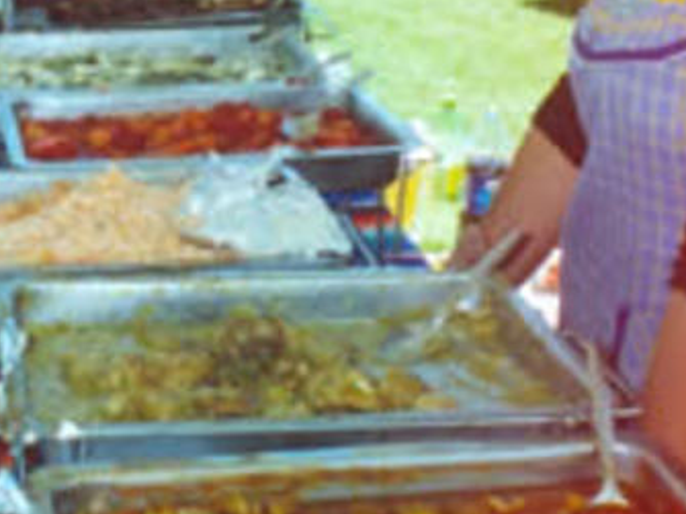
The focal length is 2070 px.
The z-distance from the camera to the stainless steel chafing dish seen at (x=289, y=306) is 1.96m.
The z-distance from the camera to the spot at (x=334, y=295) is 1.97m.
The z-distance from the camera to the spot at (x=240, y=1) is 3.03m.
